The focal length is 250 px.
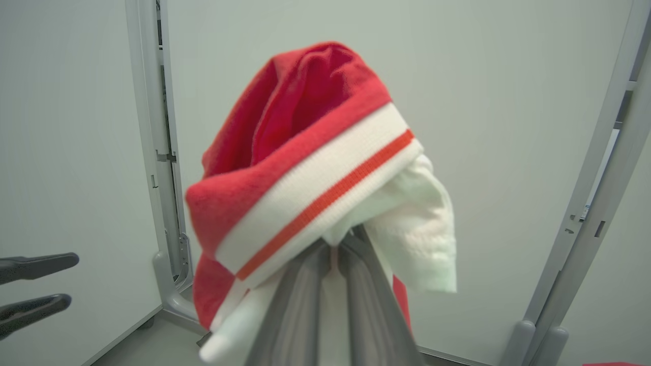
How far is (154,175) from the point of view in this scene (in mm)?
643

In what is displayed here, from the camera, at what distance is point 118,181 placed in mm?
558

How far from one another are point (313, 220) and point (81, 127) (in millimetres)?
635

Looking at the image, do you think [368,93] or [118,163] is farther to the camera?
[118,163]

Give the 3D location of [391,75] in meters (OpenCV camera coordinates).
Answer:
(0.139, -0.222, 0.515)

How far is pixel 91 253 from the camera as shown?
52.5 centimetres

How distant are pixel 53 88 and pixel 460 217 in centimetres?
83.7

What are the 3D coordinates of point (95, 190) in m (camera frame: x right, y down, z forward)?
(-0.493, 0.018, 0.516)

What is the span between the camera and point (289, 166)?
7.7 cm

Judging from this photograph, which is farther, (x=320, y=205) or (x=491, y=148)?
(x=491, y=148)

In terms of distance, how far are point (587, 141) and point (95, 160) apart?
0.985 m

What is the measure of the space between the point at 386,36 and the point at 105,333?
936 mm

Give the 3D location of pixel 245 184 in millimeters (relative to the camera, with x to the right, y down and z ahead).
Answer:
(-25, 1, 78)

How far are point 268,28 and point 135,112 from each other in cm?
36.7

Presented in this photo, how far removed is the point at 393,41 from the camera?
19.45 inches

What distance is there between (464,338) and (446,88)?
60.7 cm

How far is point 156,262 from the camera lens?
678 millimetres

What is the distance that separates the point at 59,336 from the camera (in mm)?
480

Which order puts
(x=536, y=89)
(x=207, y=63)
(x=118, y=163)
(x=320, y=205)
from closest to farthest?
(x=320, y=205) < (x=536, y=89) < (x=118, y=163) < (x=207, y=63)

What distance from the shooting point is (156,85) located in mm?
627

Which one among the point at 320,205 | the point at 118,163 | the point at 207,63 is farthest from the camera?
the point at 207,63

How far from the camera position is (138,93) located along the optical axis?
0.569m

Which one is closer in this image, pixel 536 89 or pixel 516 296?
pixel 536 89
